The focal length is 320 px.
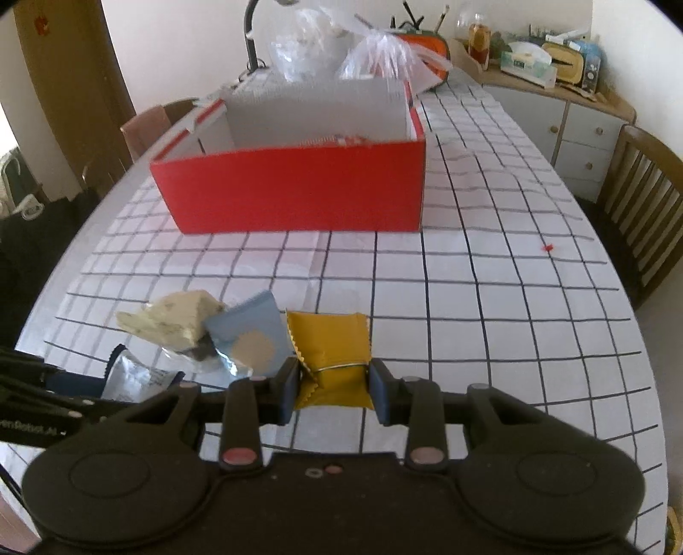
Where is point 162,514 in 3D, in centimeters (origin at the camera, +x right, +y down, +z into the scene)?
(-2.8, 3.6, 3.6)

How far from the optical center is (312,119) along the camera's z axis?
41.7 cm

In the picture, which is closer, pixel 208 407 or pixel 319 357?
pixel 208 407

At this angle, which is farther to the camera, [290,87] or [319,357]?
[290,87]

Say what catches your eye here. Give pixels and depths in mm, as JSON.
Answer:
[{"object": "red box", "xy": [294, 187], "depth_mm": 281}, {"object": "yellow packet", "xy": [331, 354], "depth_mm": 136}]

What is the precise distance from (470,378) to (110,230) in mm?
505

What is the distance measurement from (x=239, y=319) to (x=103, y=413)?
13.1 centimetres

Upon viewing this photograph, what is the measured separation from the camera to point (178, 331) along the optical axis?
19.9 centimetres

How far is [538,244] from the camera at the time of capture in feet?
0.95

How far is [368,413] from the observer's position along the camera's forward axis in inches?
8.27

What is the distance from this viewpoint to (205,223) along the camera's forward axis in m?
0.34

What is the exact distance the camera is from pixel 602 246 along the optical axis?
27.8 centimetres

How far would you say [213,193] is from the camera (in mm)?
295

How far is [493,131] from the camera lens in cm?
46.2

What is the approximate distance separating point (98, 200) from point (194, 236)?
1.885 feet

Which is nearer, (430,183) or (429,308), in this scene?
(429,308)

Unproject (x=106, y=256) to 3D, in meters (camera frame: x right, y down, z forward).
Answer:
(-0.316, -0.048, 0.354)

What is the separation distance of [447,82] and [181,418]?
86.8 centimetres
